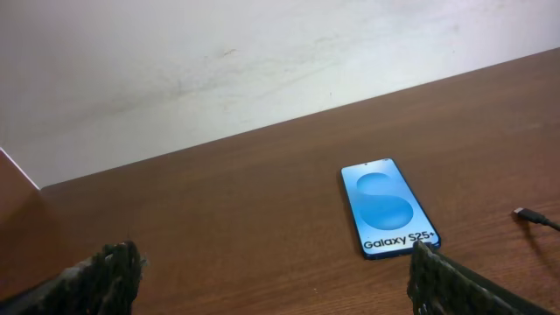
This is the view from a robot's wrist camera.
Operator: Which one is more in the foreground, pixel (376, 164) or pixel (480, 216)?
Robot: Pixel (480, 216)
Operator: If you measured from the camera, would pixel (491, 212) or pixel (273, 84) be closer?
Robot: Pixel (491, 212)
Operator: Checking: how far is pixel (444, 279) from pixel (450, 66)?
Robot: 65.2 cm
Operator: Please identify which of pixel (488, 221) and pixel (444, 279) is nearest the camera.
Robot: Pixel (444, 279)
